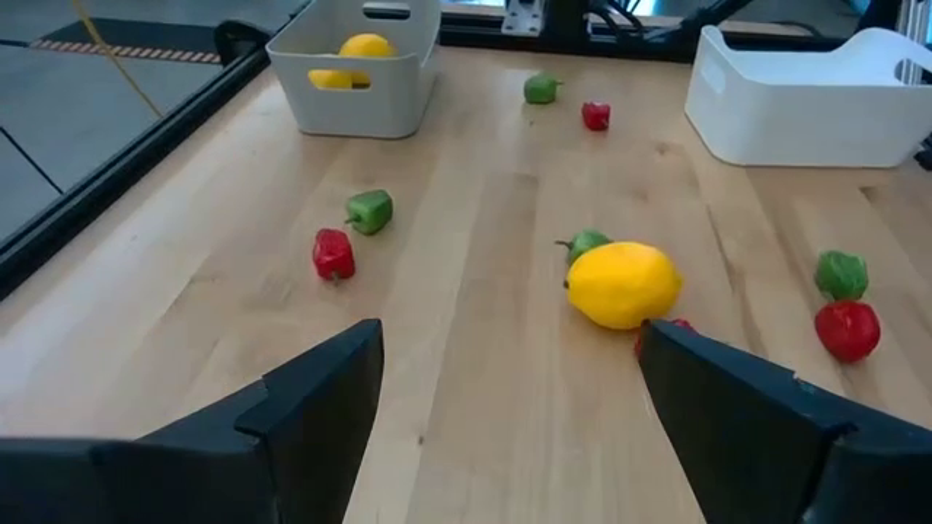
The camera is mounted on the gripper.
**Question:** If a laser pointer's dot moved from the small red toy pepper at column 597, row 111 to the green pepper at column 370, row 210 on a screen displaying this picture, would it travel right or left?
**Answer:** Left.

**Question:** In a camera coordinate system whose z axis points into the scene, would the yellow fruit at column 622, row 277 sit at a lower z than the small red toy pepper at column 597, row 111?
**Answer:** Yes.

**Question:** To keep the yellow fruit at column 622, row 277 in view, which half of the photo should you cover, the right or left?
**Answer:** Left.

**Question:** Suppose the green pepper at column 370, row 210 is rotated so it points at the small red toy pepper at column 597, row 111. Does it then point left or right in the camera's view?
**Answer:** Right.

